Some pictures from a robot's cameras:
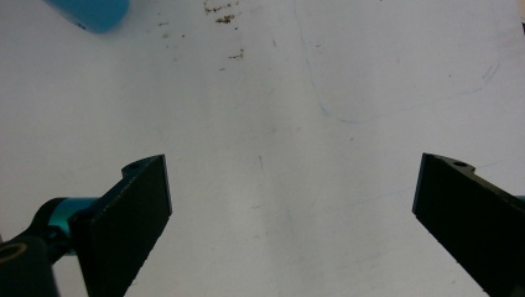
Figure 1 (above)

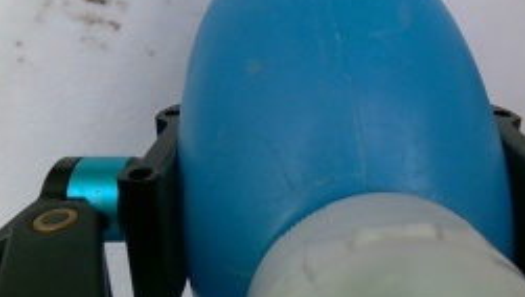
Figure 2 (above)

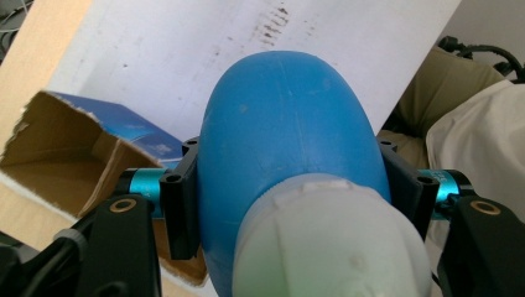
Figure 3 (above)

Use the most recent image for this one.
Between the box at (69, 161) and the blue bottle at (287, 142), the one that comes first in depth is the blue bottle.
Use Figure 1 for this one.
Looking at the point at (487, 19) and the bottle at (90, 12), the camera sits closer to the bottle at (90, 12).
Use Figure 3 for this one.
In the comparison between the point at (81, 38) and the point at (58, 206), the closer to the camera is the point at (58, 206).
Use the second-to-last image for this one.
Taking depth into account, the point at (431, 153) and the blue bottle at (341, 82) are 2.1 cm apart.
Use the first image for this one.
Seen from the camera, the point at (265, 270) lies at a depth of 24.3 cm.
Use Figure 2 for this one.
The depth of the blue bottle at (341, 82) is 8.1 cm.
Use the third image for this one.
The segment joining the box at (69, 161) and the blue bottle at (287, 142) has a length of 40.5 cm.
